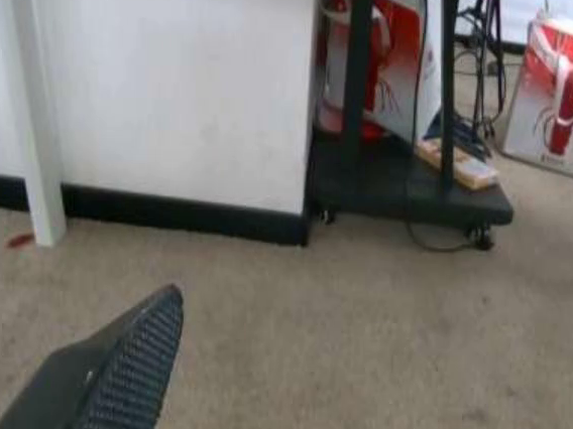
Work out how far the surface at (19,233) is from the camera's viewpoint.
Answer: 90.2 cm.
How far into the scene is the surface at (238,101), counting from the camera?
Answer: 85.7 cm.
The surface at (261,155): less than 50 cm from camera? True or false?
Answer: False.
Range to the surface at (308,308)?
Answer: 78.6 cm.
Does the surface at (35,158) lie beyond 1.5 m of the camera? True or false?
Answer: False.
